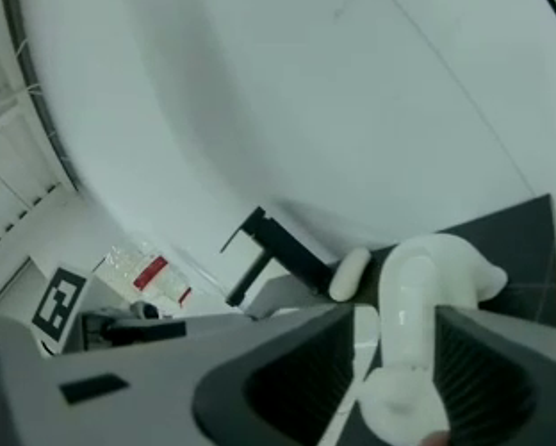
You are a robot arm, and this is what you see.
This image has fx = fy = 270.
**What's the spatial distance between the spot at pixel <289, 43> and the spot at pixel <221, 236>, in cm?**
61.3 centimetres

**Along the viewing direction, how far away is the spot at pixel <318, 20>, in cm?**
21.1 centimetres

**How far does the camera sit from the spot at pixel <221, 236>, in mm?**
801 millimetres

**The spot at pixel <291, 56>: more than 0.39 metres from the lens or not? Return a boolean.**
false

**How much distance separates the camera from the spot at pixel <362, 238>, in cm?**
39.8 centimetres

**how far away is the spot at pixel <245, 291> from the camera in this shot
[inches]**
17.9 inches

